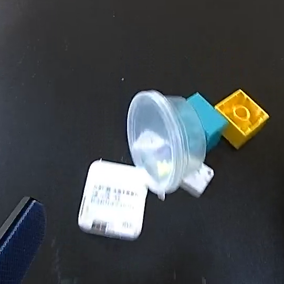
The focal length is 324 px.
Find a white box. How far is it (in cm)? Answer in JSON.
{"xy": [112, 204], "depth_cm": 19.2}
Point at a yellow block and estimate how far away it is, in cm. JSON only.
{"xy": [243, 117], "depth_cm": 24.4}
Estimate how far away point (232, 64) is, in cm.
30.6
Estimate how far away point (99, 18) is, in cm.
31.0
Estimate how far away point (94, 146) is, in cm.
22.4
